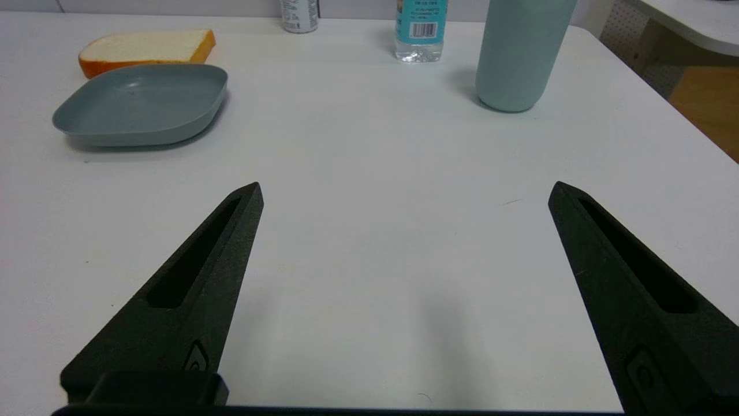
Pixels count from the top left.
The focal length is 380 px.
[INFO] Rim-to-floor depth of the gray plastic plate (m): 0.020 metres
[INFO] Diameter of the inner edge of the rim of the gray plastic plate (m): 0.132 metres
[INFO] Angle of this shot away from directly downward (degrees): 47 degrees
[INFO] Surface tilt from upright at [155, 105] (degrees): 89 degrees
